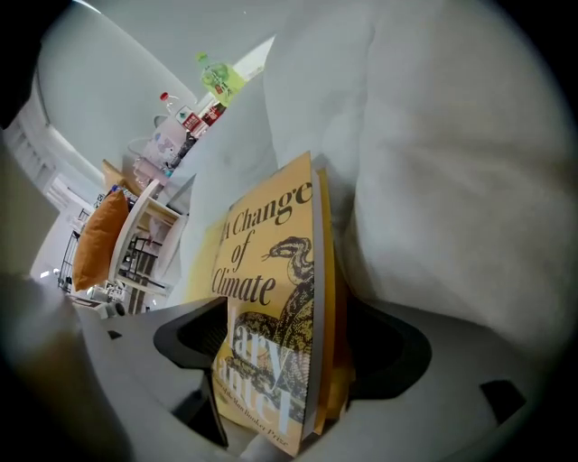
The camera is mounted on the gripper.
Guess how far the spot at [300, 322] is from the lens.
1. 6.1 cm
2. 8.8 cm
1.
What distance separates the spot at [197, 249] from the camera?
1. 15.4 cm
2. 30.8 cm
2.
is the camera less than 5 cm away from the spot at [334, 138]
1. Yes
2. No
2.
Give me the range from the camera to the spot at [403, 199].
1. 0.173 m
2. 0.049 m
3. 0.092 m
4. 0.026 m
2.
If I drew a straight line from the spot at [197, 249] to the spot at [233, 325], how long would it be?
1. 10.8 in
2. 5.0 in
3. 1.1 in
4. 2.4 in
1.
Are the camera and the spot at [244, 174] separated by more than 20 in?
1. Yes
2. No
2.
